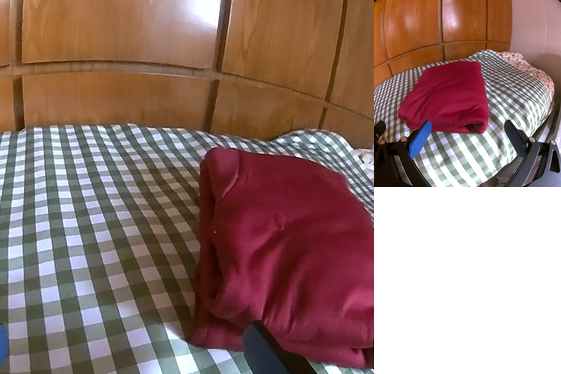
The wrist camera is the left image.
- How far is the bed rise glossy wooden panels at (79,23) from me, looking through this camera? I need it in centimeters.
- 42.7 cm
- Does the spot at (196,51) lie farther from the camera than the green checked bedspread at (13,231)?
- Yes
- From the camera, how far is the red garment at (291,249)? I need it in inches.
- 7.5 in
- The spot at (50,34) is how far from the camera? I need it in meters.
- 0.416 m
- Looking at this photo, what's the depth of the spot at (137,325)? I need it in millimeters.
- 199 mm
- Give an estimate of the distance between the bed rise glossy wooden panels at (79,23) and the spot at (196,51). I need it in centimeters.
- 22.7 cm
